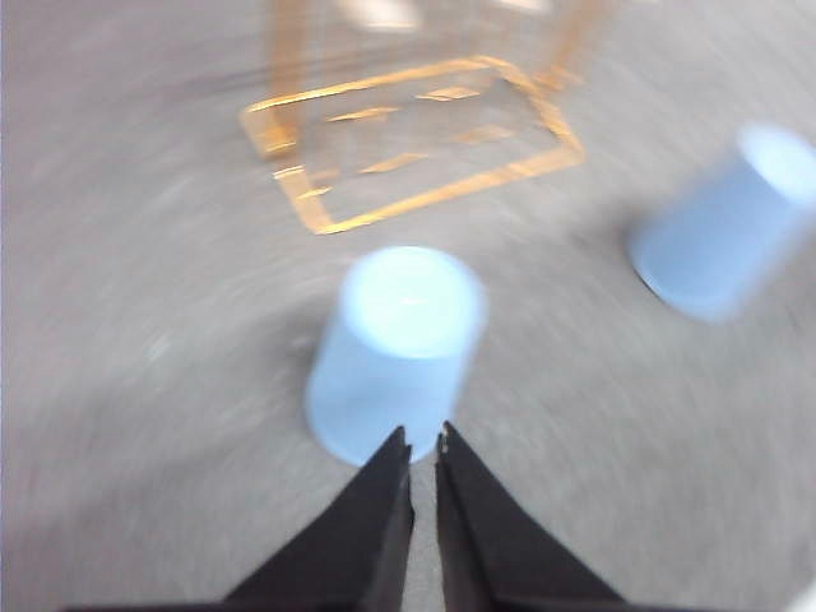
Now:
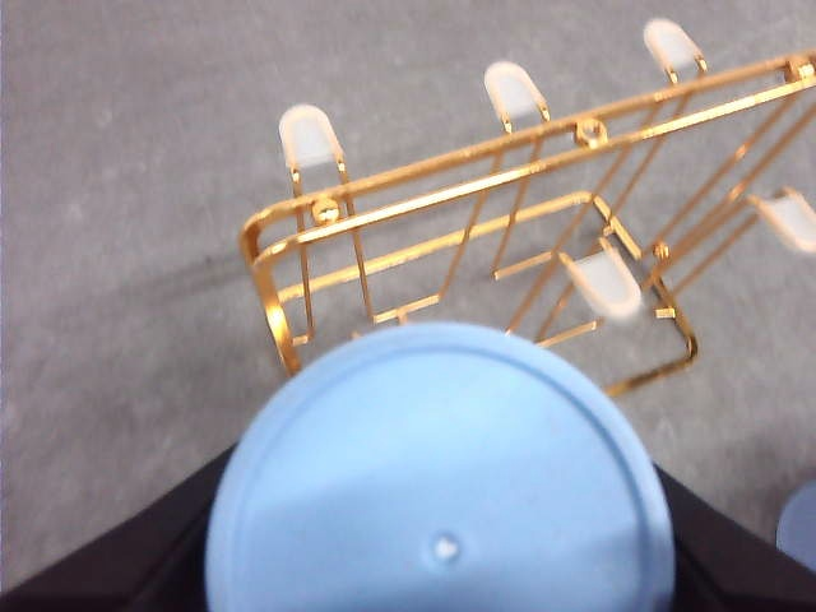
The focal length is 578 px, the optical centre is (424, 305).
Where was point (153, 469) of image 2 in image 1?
[162, 209]
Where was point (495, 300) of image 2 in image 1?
[423, 115]
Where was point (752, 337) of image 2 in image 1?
[611, 143]
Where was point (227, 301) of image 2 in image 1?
[211, 108]
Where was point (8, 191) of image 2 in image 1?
[18, 34]
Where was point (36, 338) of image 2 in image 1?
[53, 126]
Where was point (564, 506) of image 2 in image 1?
moved
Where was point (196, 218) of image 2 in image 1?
[179, 56]
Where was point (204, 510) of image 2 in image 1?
on the gripper
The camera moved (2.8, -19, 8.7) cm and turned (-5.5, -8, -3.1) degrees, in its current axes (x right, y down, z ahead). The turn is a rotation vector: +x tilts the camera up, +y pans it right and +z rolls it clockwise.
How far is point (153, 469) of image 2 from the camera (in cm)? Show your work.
In image 1: (162, 209)
Lens distortion: small
With the camera's turn undone = (162, 209) rotated by (5.5, 8, 3.1) degrees = (256, 146)
Parallax in y = 146 − 469 = -323 px
Pixels from centre = 146 − 305 = -159 px
Depth = (focal length × move down − pixels from centre × move ahead) ÷ parallax = (578 × (-19) − (-159) × 8.7) ÷ (-323) = (-10982 − (-1383.3)) ÷ (-323) = -9598.7 ÷ (-323) = 29.7 cm
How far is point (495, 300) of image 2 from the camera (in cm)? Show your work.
In image 1: (423, 115)
Lens distortion: small
With the camera's turn undone = (423, 115) rotated by (5.5, 8, 3.1) degrees = (518, 51)
Parallax in y = 51 − 300 = -249 px
Pixels from centre = 51 − 305 = -254 px
Depth = (focal length × move down − pixels from centre × move ahead) ÷ parallax = (578 × (-19) − (-254) × 8.7) ÷ (-249) = (-10982 − (-2209.8)) ÷ (-249) = -8772.2 ÷ (-249) = 35.2 cm
